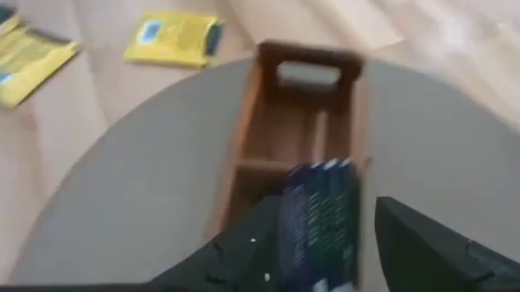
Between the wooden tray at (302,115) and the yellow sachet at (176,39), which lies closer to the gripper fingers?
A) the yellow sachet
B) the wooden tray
B
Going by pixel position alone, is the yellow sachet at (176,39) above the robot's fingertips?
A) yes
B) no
A
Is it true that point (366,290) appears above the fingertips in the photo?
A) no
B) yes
A
